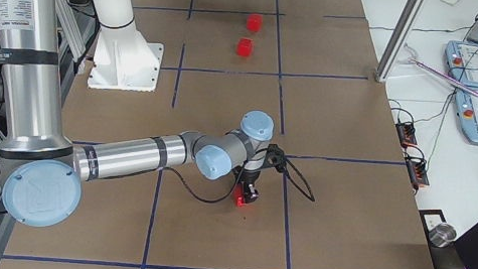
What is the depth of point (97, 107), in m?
1.36
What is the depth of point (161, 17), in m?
1.68
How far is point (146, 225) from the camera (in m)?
1.09
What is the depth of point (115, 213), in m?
1.12
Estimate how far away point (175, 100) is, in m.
1.39
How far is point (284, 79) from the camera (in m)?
1.45
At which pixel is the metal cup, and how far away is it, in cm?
(441, 235), 108.5 cm
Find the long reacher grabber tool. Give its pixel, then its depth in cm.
(436, 72), 161.7 cm
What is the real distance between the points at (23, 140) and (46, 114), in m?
0.06
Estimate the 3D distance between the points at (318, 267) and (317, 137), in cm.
46.3
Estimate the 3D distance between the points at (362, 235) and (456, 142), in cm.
64.8
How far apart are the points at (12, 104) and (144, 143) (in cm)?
31.8
